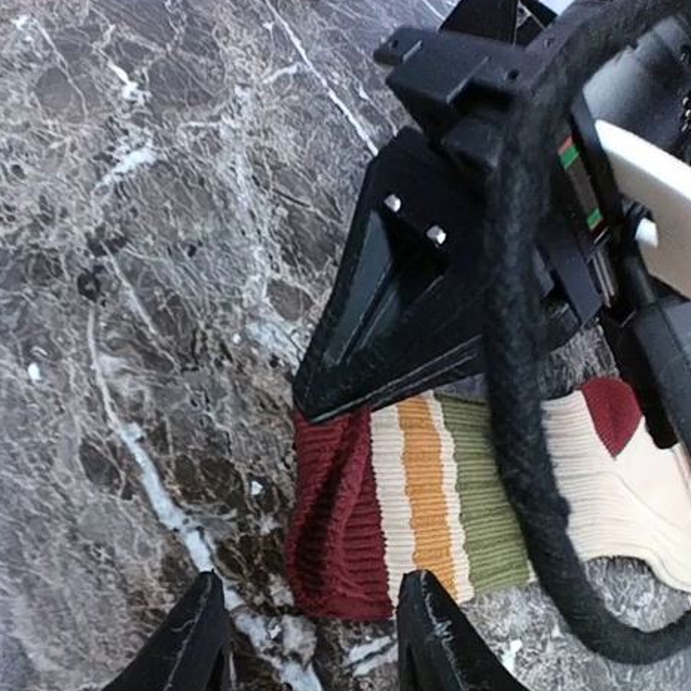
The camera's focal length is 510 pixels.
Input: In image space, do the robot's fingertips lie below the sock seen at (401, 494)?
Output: Yep
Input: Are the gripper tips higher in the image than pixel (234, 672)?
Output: Yep
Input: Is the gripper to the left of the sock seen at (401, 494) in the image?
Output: Yep
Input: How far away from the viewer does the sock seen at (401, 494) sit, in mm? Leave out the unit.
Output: 156
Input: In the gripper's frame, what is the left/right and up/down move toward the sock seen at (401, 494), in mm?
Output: 28 right / 25 down
